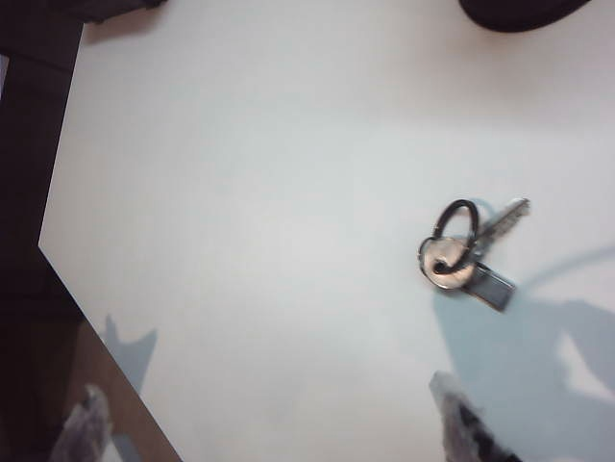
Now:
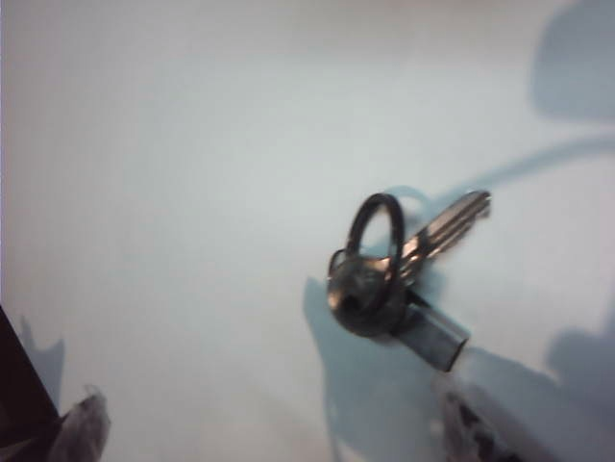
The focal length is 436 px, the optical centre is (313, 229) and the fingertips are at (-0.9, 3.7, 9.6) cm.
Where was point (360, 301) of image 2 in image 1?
[447, 262]
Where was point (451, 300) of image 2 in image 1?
[504, 266]
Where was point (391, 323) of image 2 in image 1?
[466, 280]
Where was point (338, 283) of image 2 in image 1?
[429, 256]
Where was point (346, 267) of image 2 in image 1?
[436, 243]
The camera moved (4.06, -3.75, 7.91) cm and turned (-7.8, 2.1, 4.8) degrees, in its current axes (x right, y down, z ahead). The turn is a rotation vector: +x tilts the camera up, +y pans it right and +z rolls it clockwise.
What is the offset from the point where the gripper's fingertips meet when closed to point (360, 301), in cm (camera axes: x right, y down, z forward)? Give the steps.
Match in image 1: (447, 262)
Lens distortion: small
Corrected for the turn = (447, 262) rotated by (7.8, -2.1, -4.8) degrees = (430, 192)
Shift in y = 192 − 301 = -109 px
Pixels from centre = 192 − 229 = -37 px
Depth = (focal length × move down − pixels from centre × move ahead) ÷ shift = (436 × (-3.75) − (-37) × 7.91) ÷ (-109) = (-1635 − (-292.67)) ÷ (-109) = -1342.33 ÷ (-109) = 12.3 cm
Right of the camera = (x − centre x) × depth ÷ focal length = (360 − 313) × 12.3 ÷ 436 = 1.3 cm
Down from the camera = (y − centre y) × depth ÷ focal length = (301 − 229) × 12.3 ÷ 436 = 2.0 cm
From the fingertips = (right, down, depth) − fingertips = (1.3, 2.0, 12.3) − (-0.9, 3.7, 9.6) = (2.2, -1.7, 2.7) cm
Between the fingers? no
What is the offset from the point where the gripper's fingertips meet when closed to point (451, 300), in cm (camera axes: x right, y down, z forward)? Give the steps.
Match in image 1: (504, 266)
Lens distortion: small
Corrected for the turn = (504, 266) rotated by (7.8, -2.1, -4.8) degrees = (485, 191)
Shift in y = 191 − 300 = -109 px
Pixels from centre = 191 − 229 = -38 px
Depth = (focal length × move down − pixels from centre × move ahead) ÷ shift = (436 × (-3.75) − (-38) × 7.91) ÷ (-109) = (-1635 − (-300.58)) ÷ (-109) = -1334.42 ÷ (-109) = 12.2 cm
Right of the camera = (x − centre x) × depth ÷ focal length = (451 − 313) × 12.2 ÷ 436 = 3.9 cm
Down from the camera = (y − centre y) × depth ÷ focal length = (300 − 229) × 12.2 ÷ 436 = 2.0 cm
From the fingertips = (right, down, depth) − fingertips = (3.9, 2.0, 12.2) − (-0.9, 3.7, 9.6) = (4.8, -1.7, 2.6) cm
Between the fingers? no
